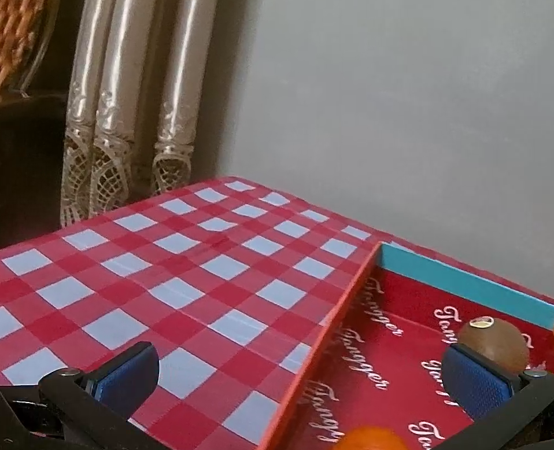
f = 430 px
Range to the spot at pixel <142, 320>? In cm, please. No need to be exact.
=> 27
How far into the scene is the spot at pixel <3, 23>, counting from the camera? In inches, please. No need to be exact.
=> 24
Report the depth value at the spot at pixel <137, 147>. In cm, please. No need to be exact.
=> 59
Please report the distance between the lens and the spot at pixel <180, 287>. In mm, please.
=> 312
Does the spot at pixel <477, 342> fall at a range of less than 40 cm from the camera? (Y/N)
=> Y
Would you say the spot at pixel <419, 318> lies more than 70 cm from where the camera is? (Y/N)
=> N
